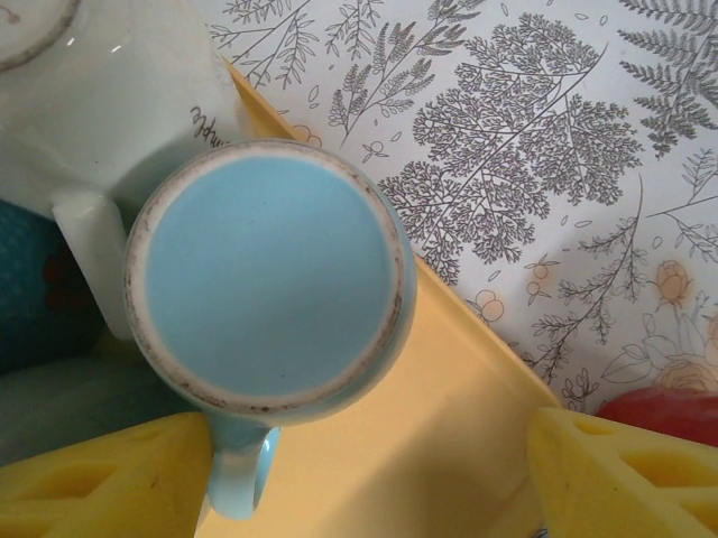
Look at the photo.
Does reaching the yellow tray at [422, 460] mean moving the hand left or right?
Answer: Right for the yellow tray at [422, 460].
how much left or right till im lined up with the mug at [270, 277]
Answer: About 0.8 inches to the left.
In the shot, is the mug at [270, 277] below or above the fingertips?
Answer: The mug at [270, 277] appears above the fingertips in the shot.
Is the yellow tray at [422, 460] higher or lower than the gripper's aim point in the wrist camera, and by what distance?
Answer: Shift 3.3 inches down to line up.
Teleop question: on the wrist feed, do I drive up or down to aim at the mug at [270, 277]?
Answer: Up, in the camera frame.
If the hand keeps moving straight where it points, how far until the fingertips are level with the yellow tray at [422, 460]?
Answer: It's 2.5 inches.
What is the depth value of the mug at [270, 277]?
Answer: Somewhere near 3.6 inches.
